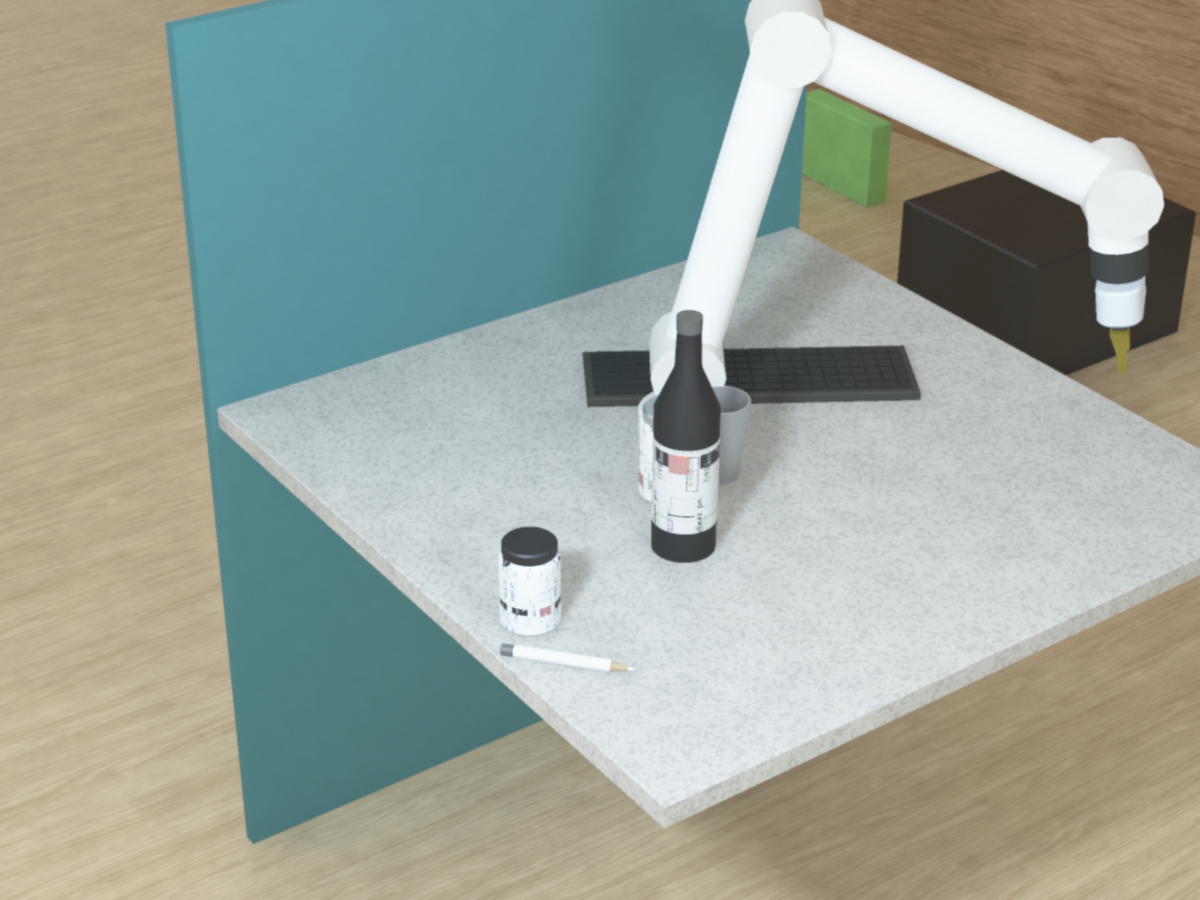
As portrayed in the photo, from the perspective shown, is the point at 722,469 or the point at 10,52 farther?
the point at 10,52

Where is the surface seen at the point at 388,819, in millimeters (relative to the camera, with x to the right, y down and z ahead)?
(-313, 546, 3269)

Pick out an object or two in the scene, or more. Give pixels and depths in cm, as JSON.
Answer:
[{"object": "jar", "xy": [530, 581], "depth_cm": 237.9}, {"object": "marker", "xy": [561, 658], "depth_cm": 237.0}]

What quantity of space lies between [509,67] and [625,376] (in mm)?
432

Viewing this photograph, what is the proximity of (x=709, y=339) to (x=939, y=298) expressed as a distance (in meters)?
1.89

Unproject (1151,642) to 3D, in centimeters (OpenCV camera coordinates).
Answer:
(91.3, 31.9, 366.1)

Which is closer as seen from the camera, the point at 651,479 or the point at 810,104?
the point at 651,479

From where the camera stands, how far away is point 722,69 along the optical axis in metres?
3.11

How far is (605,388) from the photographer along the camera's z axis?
286.6 centimetres

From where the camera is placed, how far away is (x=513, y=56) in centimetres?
288.9

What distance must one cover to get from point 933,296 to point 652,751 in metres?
2.43

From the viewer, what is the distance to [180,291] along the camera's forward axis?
474.7cm

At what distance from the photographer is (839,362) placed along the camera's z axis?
9.611ft

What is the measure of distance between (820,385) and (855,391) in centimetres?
4.6

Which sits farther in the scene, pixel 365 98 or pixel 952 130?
pixel 365 98

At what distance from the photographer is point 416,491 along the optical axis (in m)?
2.68

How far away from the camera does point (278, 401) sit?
2.87 m

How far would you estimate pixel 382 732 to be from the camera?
3278mm
